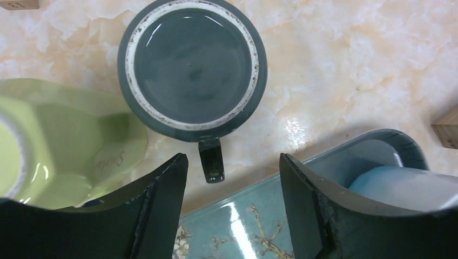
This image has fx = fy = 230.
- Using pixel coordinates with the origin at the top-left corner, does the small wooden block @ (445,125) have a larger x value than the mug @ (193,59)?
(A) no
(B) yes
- B
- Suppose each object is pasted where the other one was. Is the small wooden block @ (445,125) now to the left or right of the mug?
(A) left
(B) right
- A
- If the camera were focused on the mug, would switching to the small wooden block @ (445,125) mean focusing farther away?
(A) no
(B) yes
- B
